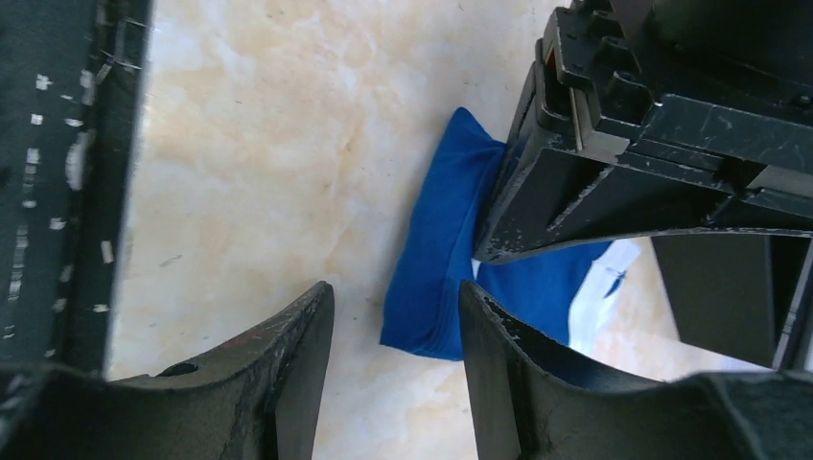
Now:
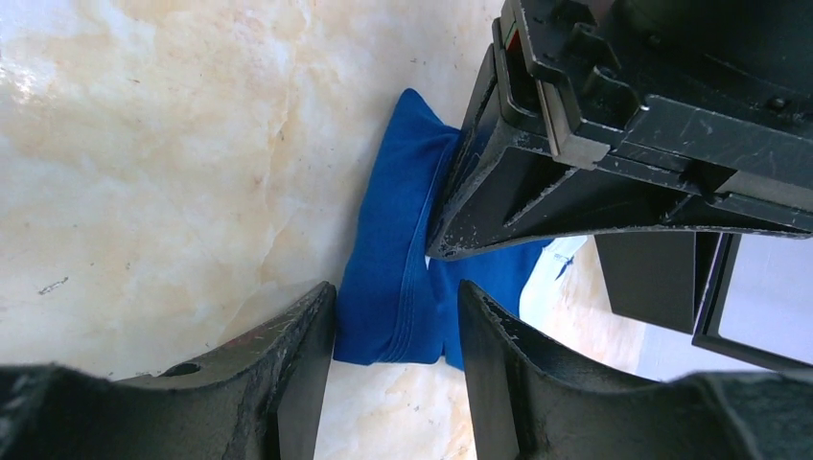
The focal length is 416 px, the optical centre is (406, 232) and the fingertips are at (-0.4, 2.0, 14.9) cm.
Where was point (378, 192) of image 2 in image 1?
[428, 197]
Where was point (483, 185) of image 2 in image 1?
[524, 187]
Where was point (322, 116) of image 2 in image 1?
[383, 131]
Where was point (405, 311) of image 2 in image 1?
[446, 308]
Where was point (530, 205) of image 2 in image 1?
[570, 208]
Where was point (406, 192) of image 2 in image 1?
[454, 197]
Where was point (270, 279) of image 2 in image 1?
[334, 271]
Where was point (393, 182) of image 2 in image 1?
[442, 189]
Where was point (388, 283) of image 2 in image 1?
[432, 282]
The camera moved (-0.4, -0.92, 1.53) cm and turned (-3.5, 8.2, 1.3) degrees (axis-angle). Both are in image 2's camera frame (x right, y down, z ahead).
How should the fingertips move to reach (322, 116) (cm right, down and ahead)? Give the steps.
In image 1: (383, 131)
Lens distortion: small
Without the rotation = (383, 131) rotated by (3.5, -8.2, -1.3) degrees = (319, 103)
Shift in y = 103 - 116 = -13 px
Pixels from centre = 103 - 232 = -129 px
Depth = (focal length * move down - pixels from centre * move ahead) / shift = (416 * (-0.92) - (-129) * 1.53) / (-13) = (-382.72 - (-197.37)) / (-13) = -185.35 / (-13) = 14.3 cm
Right of the camera = (x - centre x) * depth / focal length = (322 - 406) * 14.3 / 416 = -2.9 cm
Down from the camera = (y - centre y) * depth / focal length = (116 - 232) * 14.3 / 416 = -4.0 cm
From the fingertips = (right, down, depth) - fingertips = (-2.9, -4.0, 14.3) - (-0.4, 2.0, 14.9) = (-2.5, -6.0, -0.6) cm
Would closing now pinch that exact spot? no
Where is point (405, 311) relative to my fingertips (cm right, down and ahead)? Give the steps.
In image 1: (446, 308)
Lens distortion: small
Without the rotation = (446, 308) rotated by (3.5, -8.2, -1.3) degrees = (388, 281)
Shift in y = 281 - 311 = -30 px
Pixels from centre = 281 - 232 = 49 px
Depth = (focal length * move down - pixels from centre * move ahead) / shift = (416 * (-0.92) - 49 * 1.53) / (-30) = (-382.72 - 74.97) / (-30) = -457.69 / (-30) = 15.3 cm
Right of the camera = (x - centre x) * depth / focal length = (405 - 406) * 15.3 / 416 = 0.0 cm
Down from the camera = (y - centre y) * depth / focal length = (311 - 232) * 15.3 / 416 = 2.9 cm
From the fingertips = (right, down, depth) - fingertips = (0.0, 2.9, 15.3) - (-0.4, 2.0, 14.9) = (0.4, 0.9, 0.4) cm
Would closing now pinch that exact spot? yes
